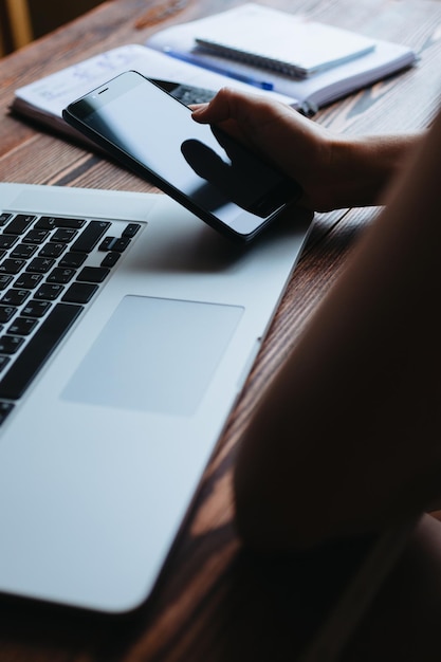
Which one is more distant from the lens: the laptop key at (90, 236) or the blue pen at (220, 70)?
The blue pen.
How much length does the smartphone at (182, 155) have?
16.4 cm.
How far is the laptop key at (90, 236) away from the smartphone at (182, 155)?
8.9 cm.
